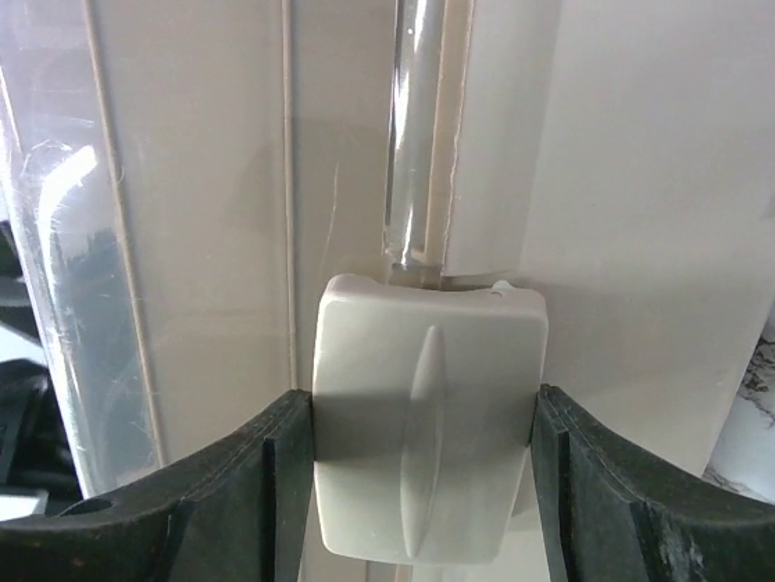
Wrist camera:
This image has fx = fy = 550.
Compute the distance from the fingertips to the beige latch near x=424, y=339. A rough figure will do.
about 1 in
